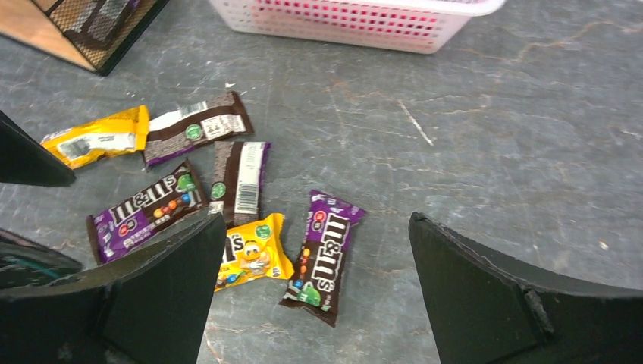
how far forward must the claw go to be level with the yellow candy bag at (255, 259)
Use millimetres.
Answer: 57 mm
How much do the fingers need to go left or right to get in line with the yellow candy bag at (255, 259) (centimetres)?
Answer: left 6 cm
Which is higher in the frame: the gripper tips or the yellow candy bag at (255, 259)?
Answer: the gripper tips
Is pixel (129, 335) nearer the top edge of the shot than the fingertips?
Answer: no
